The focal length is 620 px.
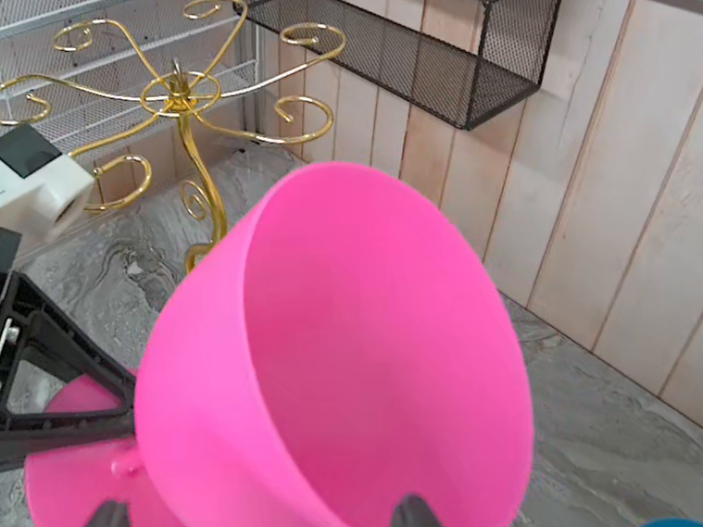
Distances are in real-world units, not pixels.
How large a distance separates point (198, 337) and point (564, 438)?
565 mm

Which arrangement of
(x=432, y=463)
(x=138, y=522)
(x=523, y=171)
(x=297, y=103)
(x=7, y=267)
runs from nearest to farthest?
(x=432, y=463)
(x=7, y=267)
(x=138, y=522)
(x=523, y=171)
(x=297, y=103)

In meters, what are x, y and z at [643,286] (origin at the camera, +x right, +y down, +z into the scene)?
(0.276, 0.015, 0.663)

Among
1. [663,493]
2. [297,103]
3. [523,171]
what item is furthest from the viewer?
[297,103]

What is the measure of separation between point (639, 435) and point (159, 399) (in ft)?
1.93

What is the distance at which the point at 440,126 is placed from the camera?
0.75 metres

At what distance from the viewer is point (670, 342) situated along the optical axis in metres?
0.67

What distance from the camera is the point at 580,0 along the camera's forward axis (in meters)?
0.58

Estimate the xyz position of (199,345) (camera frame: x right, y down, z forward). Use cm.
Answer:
(-3.4, 1.6, 13.3)

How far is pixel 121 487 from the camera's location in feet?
0.80

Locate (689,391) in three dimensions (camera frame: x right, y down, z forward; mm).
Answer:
(318, 109, 677)

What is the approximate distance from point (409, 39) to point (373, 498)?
534mm

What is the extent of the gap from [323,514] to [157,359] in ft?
0.21

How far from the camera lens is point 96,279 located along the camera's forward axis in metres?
0.72

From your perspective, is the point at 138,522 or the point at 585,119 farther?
the point at 585,119

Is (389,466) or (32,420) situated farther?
(32,420)

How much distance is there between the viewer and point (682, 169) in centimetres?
58.6

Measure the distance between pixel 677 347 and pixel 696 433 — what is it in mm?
72

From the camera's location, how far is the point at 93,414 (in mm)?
237

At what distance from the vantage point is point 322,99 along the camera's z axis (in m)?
0.87

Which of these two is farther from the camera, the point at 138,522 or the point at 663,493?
the point at 663,493

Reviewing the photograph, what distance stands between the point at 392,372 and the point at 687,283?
526 mm

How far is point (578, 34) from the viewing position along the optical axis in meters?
0.59
